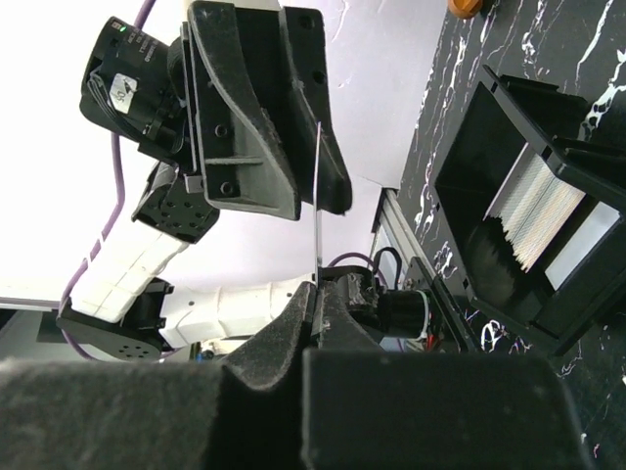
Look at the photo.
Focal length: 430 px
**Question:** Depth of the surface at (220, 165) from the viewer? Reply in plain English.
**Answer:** The surface at (220, 165) sits 20.5cm from the camera.

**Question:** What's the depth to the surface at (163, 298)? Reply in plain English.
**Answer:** In camera coordinates, the surface at (163, 298) has a depth of 52.9cm.

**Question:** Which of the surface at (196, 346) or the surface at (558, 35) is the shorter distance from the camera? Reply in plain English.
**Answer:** Weighing the surface at (196, 346) against the surface at (558, 35) for camera distance, the nearer is the surface at (558, 35).

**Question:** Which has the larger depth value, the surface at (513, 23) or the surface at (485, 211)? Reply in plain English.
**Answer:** From the camera's viewpoint, the farther of the surface at (513, 23) and the surface at (485, 211) is the surface at (513, 23).

